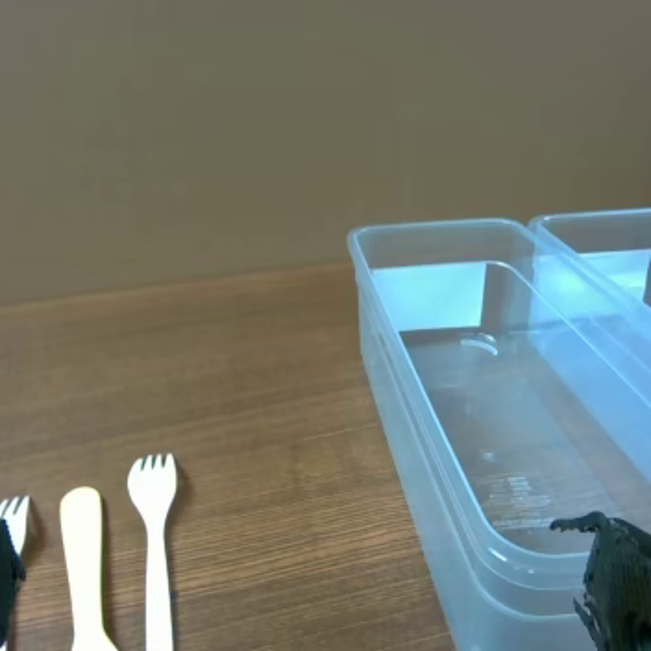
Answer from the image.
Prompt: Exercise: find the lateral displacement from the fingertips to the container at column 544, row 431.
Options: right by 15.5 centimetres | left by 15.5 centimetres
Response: right by 15.5 centimetres

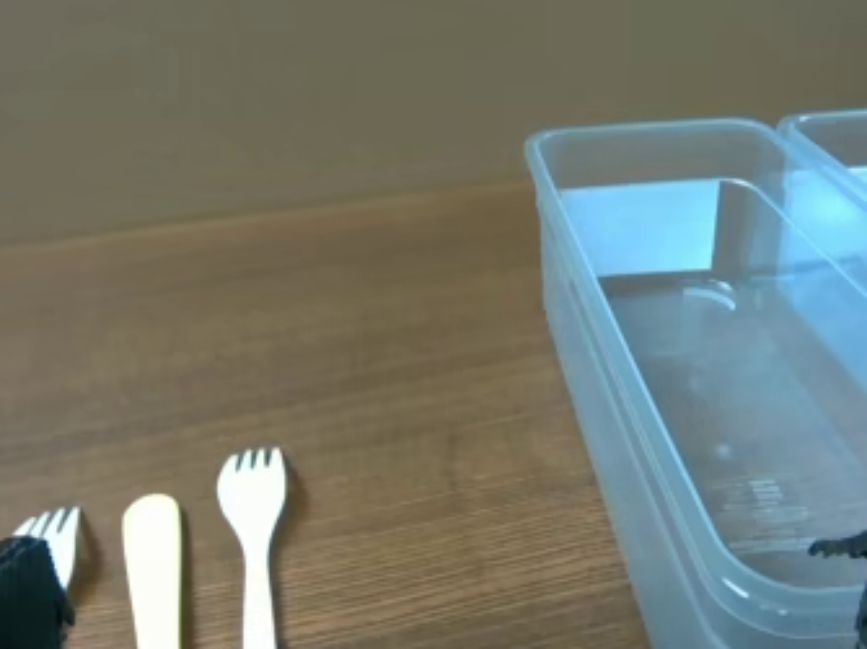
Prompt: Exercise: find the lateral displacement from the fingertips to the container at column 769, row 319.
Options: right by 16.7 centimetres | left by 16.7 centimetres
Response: right by 16.7 centimetres

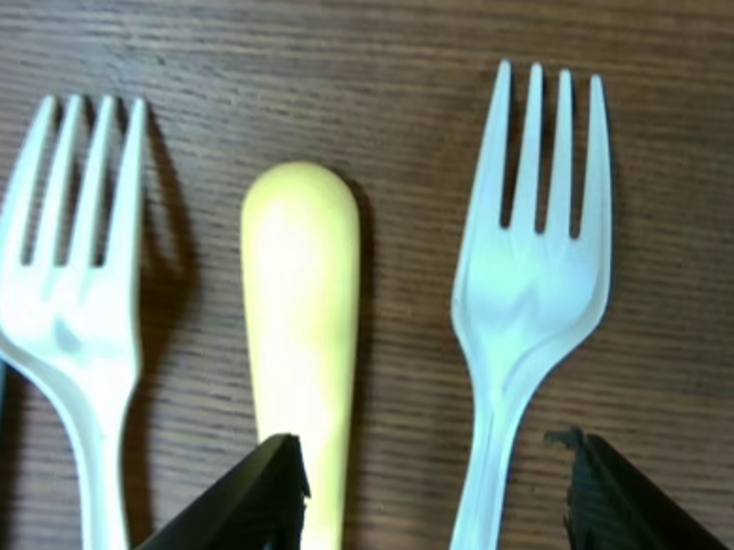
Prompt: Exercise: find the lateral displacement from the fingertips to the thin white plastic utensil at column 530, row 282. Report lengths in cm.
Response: Right by 1.8 centimetres

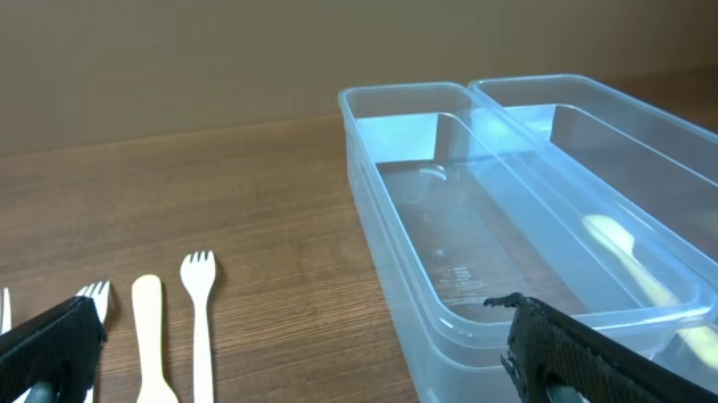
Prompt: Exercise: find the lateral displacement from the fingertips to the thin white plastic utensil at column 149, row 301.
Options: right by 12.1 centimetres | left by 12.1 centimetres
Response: left by 12.1 centimetres

